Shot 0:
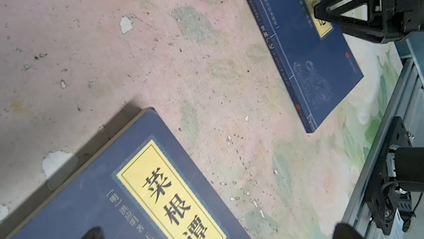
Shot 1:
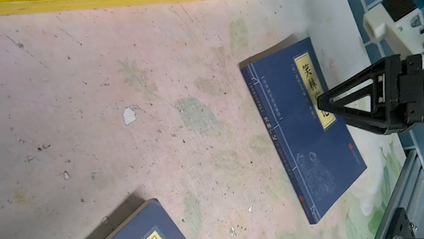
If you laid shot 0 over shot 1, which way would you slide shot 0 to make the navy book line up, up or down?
down

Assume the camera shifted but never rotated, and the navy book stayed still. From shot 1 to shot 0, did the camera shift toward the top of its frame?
no

